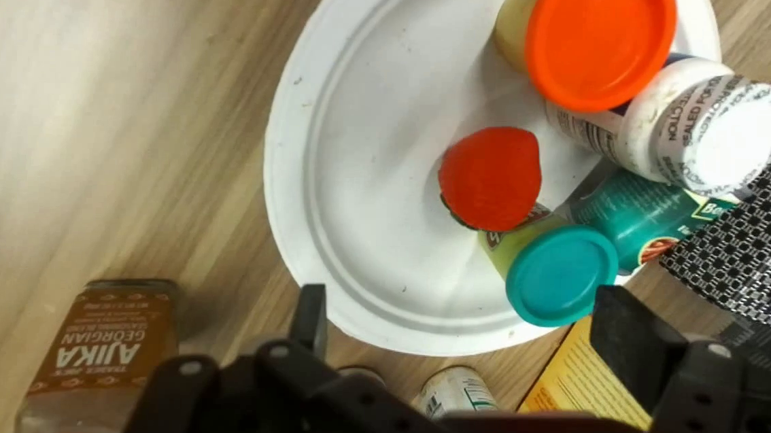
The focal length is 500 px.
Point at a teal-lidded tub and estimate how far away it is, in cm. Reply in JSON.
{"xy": [562, 274], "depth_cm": 21.7}
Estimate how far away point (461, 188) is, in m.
0.203
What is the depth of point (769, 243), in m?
0.236
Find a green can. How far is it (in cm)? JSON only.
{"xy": [644, 213], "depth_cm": 22.1}
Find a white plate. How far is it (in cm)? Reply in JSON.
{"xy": [379, 183], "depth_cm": 23.6}
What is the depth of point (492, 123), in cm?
23.4
